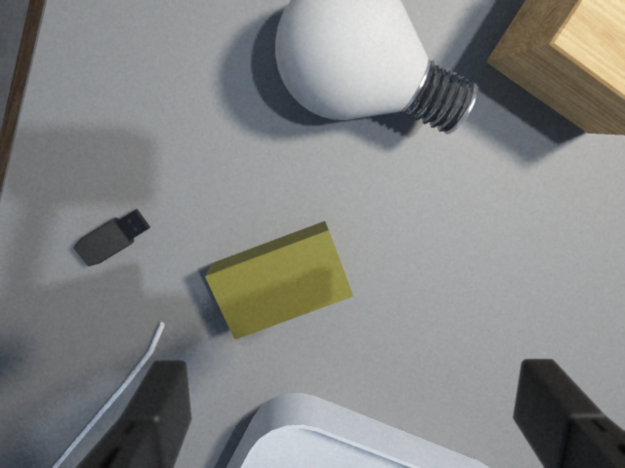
Going straight from the plug at (x=110, y=238) to the bulb at (x=366, y=64) covers 154 mm.
The distance between the camera and the block at (x=278, y=281) comes out to 225 mm.
The plug at (x=110, y=238) lies at roughly 227 mm from the camera.
In this image, the depth of the bulb at (x=366, y=64) is roughly 167 mm.
The distance of the surface at (x=546, y=53) from the block at (x=278, y=281) is about 156 mm.
Given the surface at (x=302, y=200) and the surface at (x=546, y=53), the farther one from the lens is the surface at (x=302, y=200).
